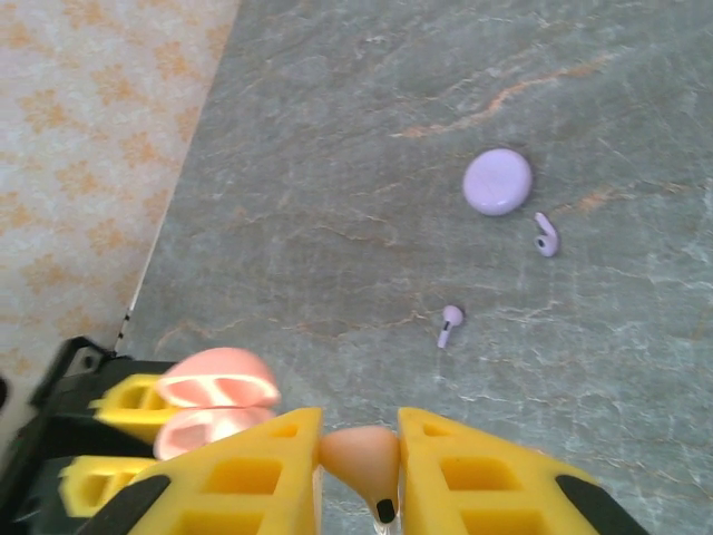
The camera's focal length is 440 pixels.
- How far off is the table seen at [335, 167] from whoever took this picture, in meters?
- 0.440m
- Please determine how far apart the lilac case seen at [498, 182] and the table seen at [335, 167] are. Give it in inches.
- 7.2in
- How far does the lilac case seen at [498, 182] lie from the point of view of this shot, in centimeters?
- 31.2cm
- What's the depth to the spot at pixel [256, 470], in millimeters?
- 70mm
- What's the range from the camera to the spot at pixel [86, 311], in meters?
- 0.669m
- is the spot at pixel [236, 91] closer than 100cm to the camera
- Yep
